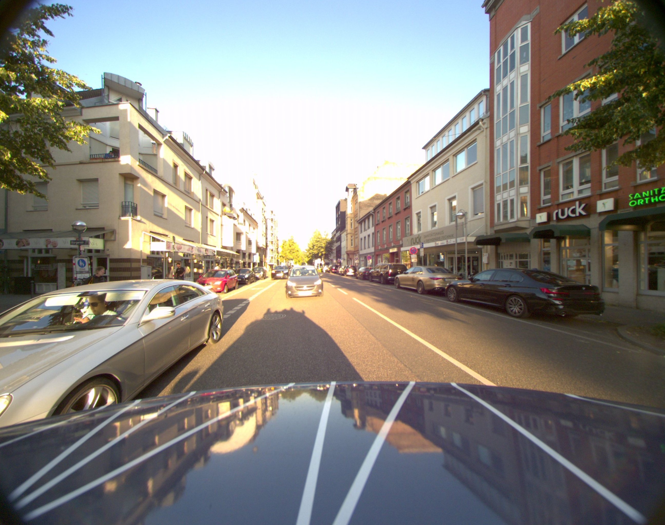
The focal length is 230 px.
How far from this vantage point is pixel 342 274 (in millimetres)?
36223

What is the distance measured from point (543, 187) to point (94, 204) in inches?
908

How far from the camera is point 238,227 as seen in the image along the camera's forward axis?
111 ft

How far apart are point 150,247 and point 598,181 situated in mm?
21583

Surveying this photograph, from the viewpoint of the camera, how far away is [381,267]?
778 inches

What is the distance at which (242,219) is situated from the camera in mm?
36674

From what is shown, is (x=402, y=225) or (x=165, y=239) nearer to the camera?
(x=165, y=239)

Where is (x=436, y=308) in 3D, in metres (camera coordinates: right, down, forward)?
(3.83, 1.61, 8.70)

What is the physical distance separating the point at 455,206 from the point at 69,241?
23.1 meters

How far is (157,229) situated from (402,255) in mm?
21775

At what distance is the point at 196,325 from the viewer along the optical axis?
391cm

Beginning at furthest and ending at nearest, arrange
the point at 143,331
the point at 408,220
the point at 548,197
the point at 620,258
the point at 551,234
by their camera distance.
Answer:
the point at 408,220
the point at 548,197
the point at 551,234
the point at 620,258
the point at 143,331

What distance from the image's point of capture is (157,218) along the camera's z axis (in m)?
15.1

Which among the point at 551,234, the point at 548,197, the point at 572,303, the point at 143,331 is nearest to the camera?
the point at 143,331

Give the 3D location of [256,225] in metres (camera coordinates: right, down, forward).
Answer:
(-15.90, -8.26, 48.20)

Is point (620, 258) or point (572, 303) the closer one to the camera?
point (572, 303)

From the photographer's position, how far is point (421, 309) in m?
8.48

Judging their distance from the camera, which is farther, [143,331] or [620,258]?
[620,258]

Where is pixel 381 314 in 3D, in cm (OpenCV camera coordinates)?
(152, 159, 748)

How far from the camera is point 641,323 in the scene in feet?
20.8

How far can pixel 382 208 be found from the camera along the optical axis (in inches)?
1239

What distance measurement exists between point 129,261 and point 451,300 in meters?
16.2

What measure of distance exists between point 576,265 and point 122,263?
74.1ft
